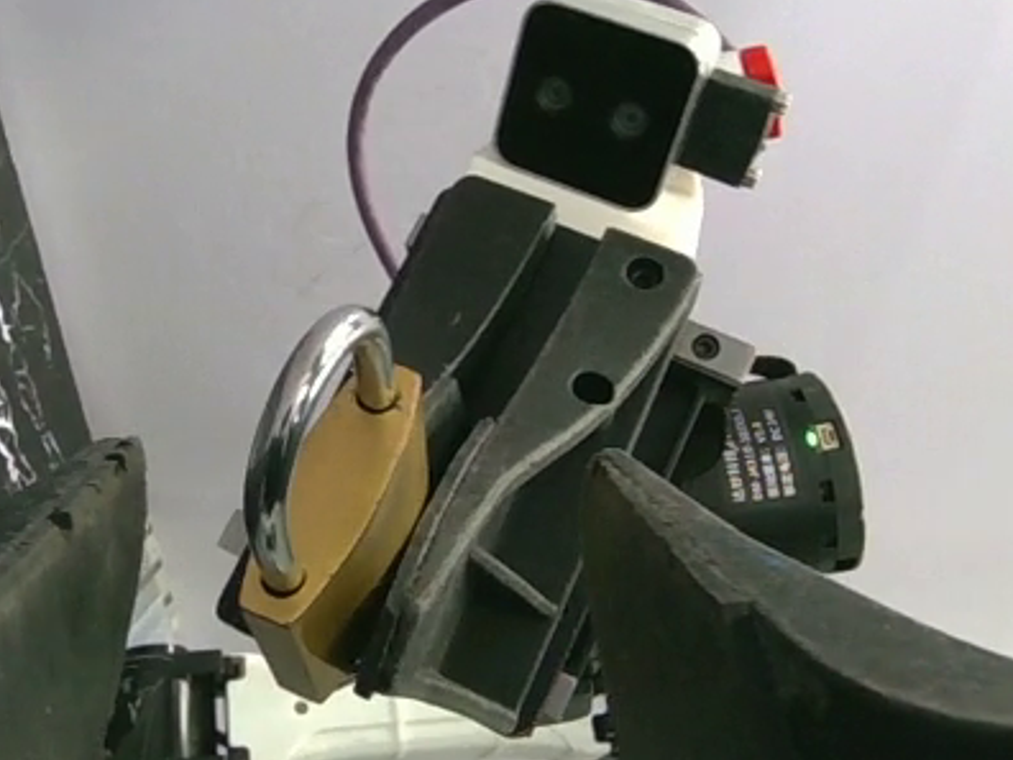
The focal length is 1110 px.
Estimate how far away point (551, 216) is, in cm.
23.0
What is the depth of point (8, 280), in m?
0.744
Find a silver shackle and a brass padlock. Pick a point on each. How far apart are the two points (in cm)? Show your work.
Silver shackle: at (344, 339), depth ≈ 12.8 cm
Brass padlock: at (336, 477), depth ≈ 13.4 cm
Offset across the image ≈ 1.7 cm
Depth offset = 13.4 - 12.8 = 0.6 cm
Straight-line distance = √(offset across the image² + depth offset²) = √(1.7² + 0.6²) = 1.8 cm
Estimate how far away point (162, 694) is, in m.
0.539
